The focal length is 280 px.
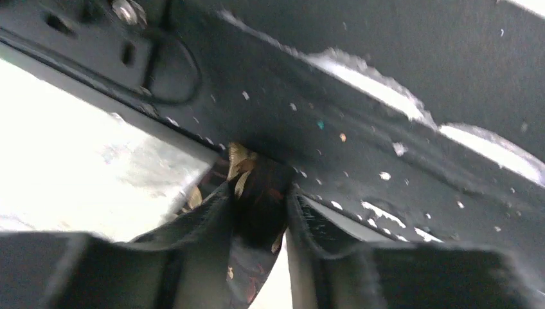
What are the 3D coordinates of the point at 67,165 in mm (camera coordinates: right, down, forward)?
(-125, 6, 168)

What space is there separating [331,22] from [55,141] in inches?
6.61

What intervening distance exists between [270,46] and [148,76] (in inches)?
2.49

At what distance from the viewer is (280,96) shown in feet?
0.434

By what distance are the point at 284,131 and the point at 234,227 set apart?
52mm

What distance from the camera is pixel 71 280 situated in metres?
0.031

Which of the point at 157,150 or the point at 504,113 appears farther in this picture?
the point at 157,150

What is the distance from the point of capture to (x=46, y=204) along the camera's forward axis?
0.183 m

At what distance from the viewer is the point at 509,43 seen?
0.358ft

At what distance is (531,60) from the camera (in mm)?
110

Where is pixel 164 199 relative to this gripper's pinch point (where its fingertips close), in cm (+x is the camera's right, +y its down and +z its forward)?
(-5.9, 0.9, 1.8)

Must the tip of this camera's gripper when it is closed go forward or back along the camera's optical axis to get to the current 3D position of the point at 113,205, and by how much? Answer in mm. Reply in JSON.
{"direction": "forward", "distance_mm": 25}

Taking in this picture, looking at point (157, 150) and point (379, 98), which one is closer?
point (379, 98)

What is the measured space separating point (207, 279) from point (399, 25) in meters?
0.117

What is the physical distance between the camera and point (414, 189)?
0.460ft

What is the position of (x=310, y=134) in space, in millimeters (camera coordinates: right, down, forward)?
(19, -11, 137)

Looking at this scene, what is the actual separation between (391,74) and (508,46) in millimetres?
45

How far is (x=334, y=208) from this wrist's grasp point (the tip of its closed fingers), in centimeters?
4.2

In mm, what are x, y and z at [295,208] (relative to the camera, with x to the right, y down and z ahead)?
(9, 20, 106)

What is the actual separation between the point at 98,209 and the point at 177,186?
0.199 ft

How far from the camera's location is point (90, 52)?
0.134 meters

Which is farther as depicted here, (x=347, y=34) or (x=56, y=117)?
(x=56, y=117)

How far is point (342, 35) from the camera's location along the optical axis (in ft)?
0.384

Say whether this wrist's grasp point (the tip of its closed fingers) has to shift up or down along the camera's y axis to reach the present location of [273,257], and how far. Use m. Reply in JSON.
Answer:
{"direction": "down", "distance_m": 0.032}

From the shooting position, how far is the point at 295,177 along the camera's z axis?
0.147m
